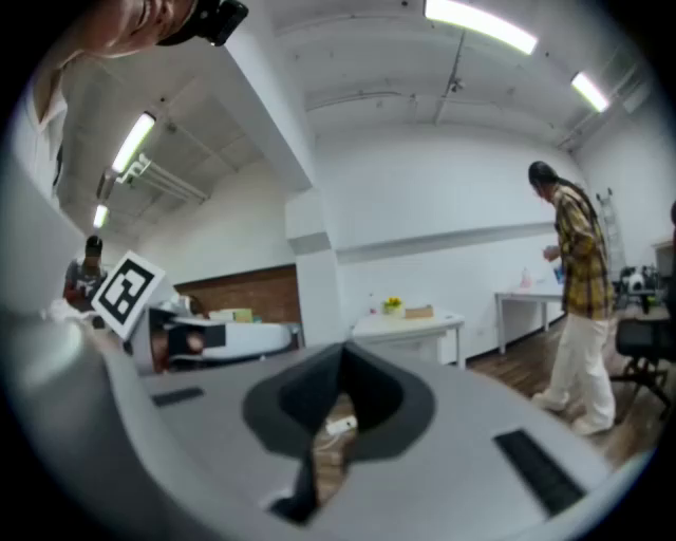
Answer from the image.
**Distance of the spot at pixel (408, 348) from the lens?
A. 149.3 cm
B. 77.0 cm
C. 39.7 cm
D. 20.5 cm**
A. 149.3 cm

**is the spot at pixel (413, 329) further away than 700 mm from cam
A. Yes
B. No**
A. Yes

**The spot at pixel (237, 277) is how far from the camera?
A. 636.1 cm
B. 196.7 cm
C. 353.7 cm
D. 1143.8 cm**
B. 196.7 cm

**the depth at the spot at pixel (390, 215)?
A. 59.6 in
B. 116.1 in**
A. 59.6 in

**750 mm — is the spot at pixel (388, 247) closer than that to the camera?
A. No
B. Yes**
A. No

